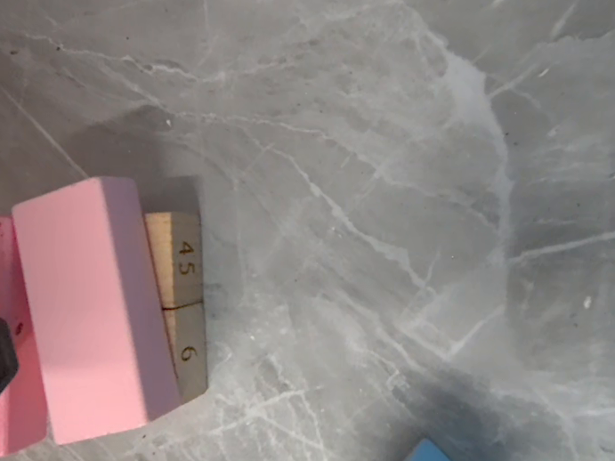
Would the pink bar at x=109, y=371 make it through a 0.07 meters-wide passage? Yes
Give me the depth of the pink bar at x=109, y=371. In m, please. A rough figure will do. About 0.15 meters
